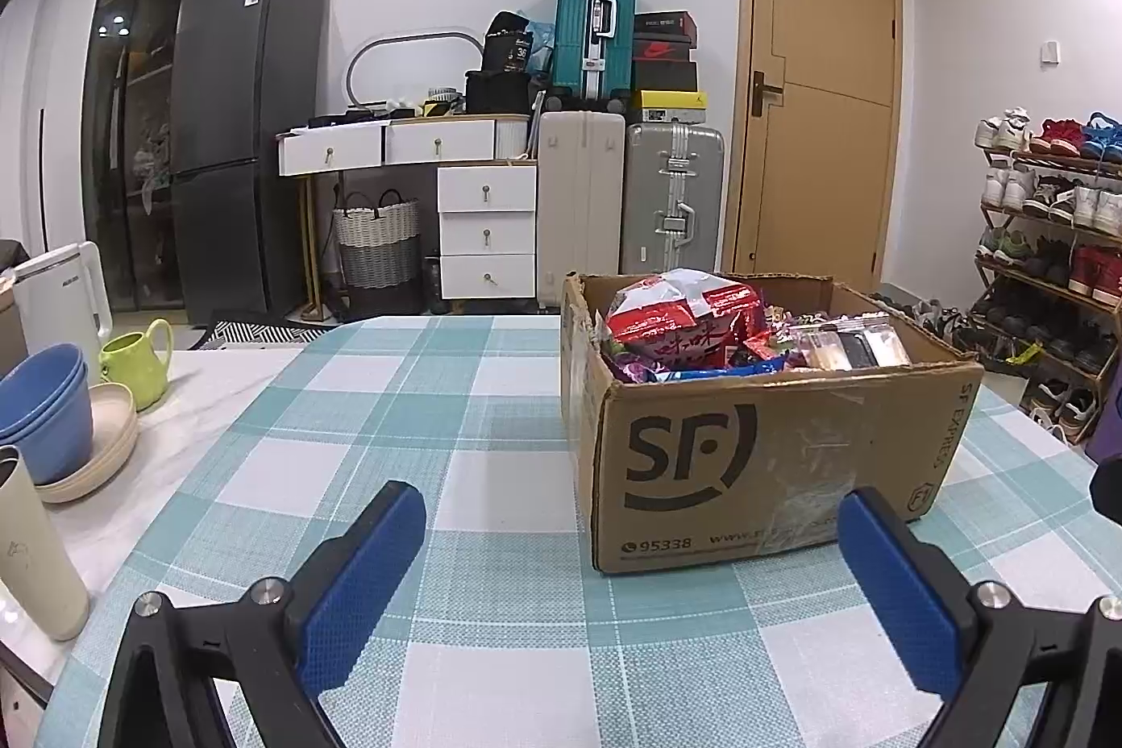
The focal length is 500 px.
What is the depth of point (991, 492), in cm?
35.7
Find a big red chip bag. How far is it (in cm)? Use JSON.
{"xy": [678, 316], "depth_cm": 31.5}
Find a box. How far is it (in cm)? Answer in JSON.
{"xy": [691, 472], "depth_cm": 25.5}
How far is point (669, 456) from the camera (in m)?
0.249
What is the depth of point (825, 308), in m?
0.459
